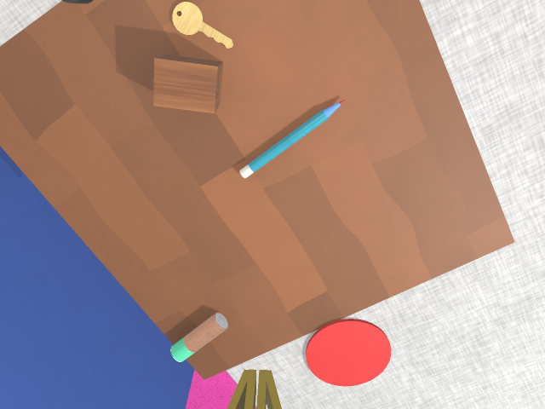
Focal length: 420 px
farther from camera: the point at (x=249, y=304) than the block at (x=187, y=83)? True or false?
true

Find the depth of the battery at (x=199, y=336). Report lengths in centimeters.
45.2

distance from camera to the key at (x=196, y=23) in centimeters?
34.0

